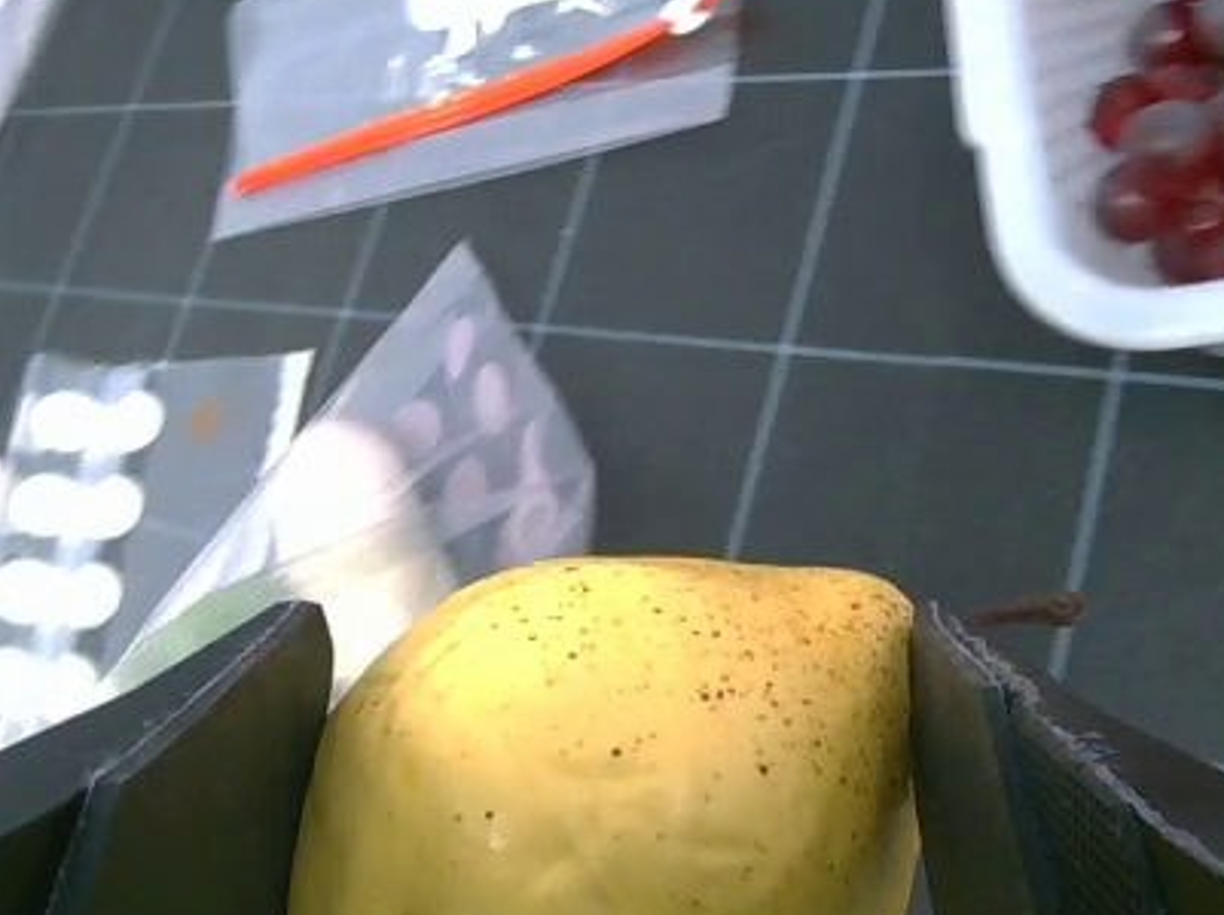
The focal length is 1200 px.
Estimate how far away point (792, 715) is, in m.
0.122
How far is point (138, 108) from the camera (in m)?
0.631
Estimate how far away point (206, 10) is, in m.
0.630
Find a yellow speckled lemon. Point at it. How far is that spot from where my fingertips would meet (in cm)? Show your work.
Where the fingertips would meet: at (614, 637), depth ≈ 14.9 cm
Yellow speckled lemon: at (608, 858), depth ≈ 11.1 cm
Forward = object depth - fingertip depth = 11.1 - 14.9 = -3.8 cm
Right of the fingertips ≈ 0.0 cm
Down from the fingertips ≈ 1.6 cm
Total distance = √(forward² + right² + down²) = √((-3.8)² + 0.0² + 1.6²) = 4.1 cm
